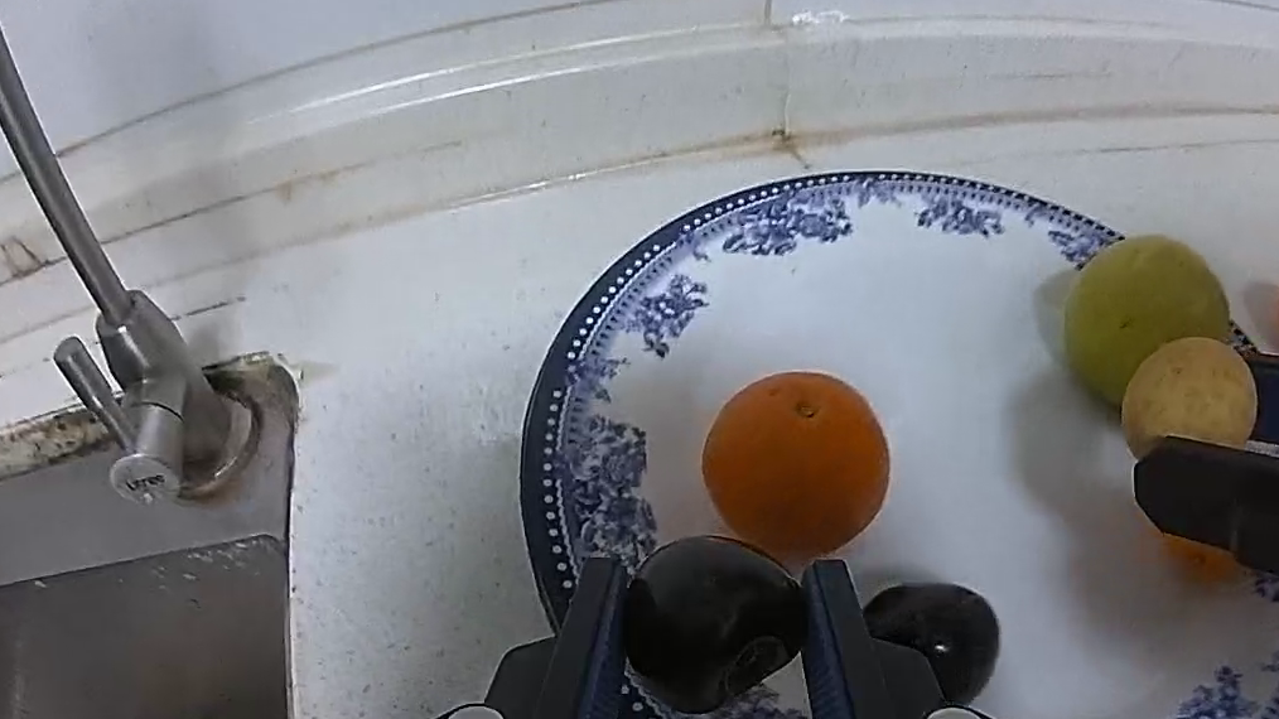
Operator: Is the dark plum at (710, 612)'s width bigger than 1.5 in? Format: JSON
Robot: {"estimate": false}
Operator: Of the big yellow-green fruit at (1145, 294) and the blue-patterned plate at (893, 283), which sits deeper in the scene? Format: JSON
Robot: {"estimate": "blue-patterned plate"}
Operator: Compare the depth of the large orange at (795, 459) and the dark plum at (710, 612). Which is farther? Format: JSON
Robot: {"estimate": "large orange"}
